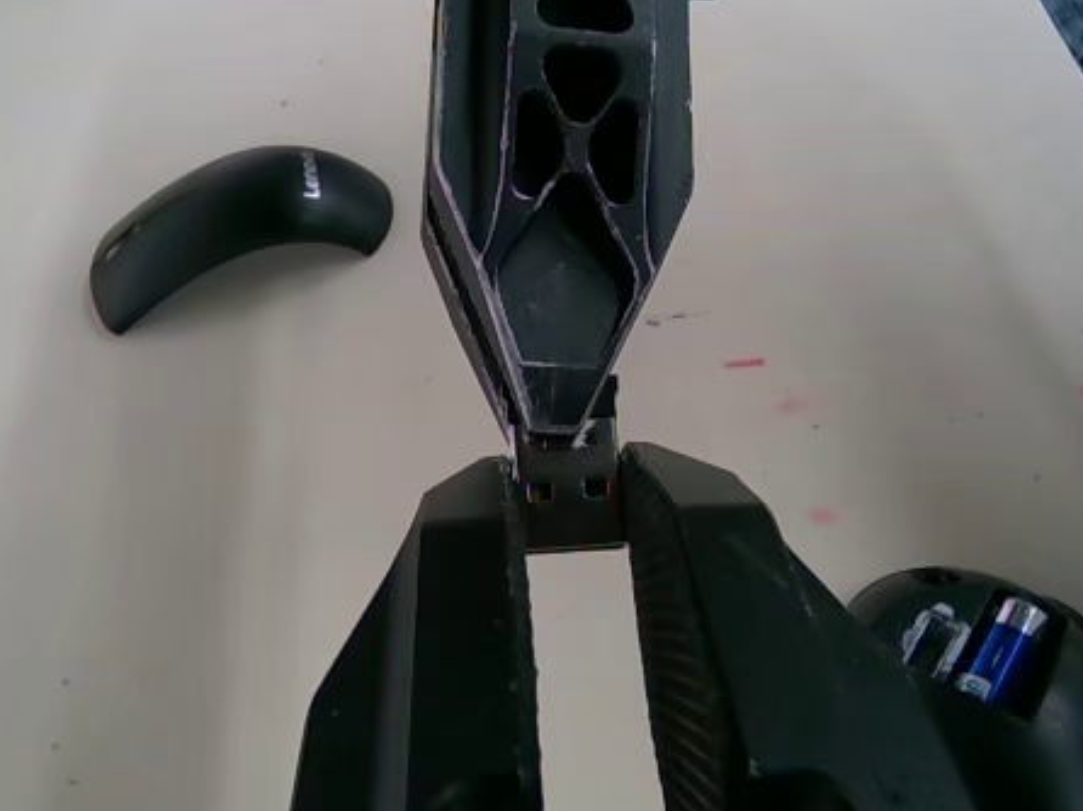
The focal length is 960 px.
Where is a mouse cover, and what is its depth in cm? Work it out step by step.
Pixel: (239, 229)
Edges: (90, 271), (379, 179)
Apparent size = √((379 - 90)² + (271 - 179)²) = 303 px
Real size ≈ 10.9 cm
Depth = focal length × real size / apparent size = 960 × 10.9 / 303 = 34.5 cm
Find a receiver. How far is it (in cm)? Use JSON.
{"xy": [569, 479], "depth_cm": 10.1}
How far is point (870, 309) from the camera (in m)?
0.286
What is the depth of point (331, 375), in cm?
31.1
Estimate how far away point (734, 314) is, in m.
0.295
